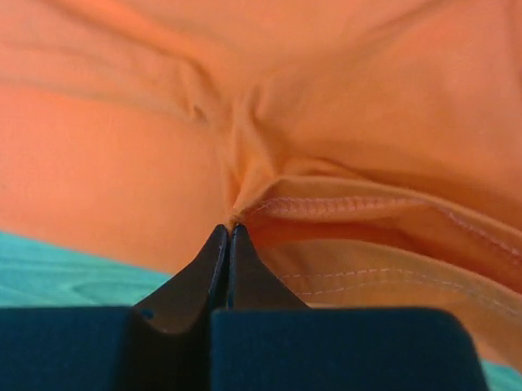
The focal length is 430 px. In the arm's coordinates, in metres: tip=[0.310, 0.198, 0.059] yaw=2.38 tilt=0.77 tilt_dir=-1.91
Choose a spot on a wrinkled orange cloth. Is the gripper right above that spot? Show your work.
Wrinkled orange cloth: pixel (360, 91)
Spot straight below the gripper: (250, 221)
Error right in the picture ≈ 0.039 m
Error up in the picture ≈ 0.049 m
Picture right, in the arm's axes = (cos(yaw), sin(yaw)) = (cos(2.38), sin(2.38)) = (-0.724, 0.690)
Picture up, in the arm's axes = (-sin(yaw), cos(yaw)) = (-0.690, -0.724)
Move = error right * picture right + error up * picture up = 0.039 * (-0.724, 0.690) + 0.049 * (-0.690, -0.724) = (-0.062, -0.009) m
Goal = tip + move = (0.310, 0.198) + (-0.062, -0.009) = (0.248, 0.189) m
Distance to move = sqrt((-0.062)^2 + (-0.009)^2) = 0.063 m
Lined up (within 0.02 m)? 0.063 >= 0.02, so no
